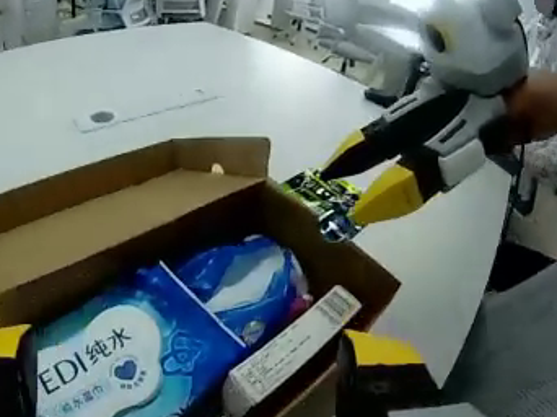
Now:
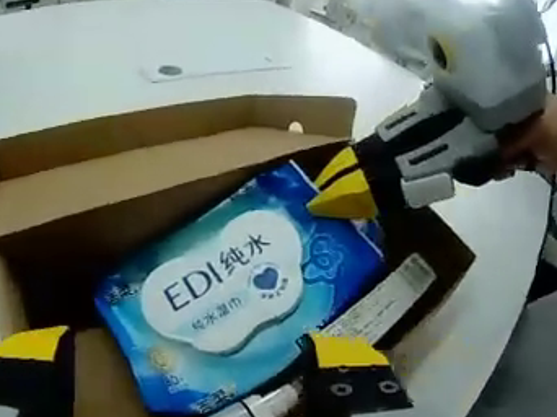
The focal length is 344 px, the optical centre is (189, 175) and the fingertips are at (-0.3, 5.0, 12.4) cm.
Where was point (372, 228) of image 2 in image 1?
[289, 268]
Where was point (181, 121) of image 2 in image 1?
[109, 174]
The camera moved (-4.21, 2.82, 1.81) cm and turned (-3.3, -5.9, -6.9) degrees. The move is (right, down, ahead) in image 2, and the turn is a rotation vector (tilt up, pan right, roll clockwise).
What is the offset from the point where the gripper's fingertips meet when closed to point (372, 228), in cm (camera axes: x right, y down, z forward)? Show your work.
Match in image 1: (289, 268)
Lens distortion: too large to triangulate
Depth by eye ≈ 23.1 cm
Right of the camera ≈ 13.8 cm
Down from the camera ≈ 4.0 cm
Offset = (right, down, depth) - fingertips = (13.8, 4.0, 23.1) - (-0.3, 5.0, 12.4) = (14.1, -1.0, 10.7) cm
Between the fingers? no
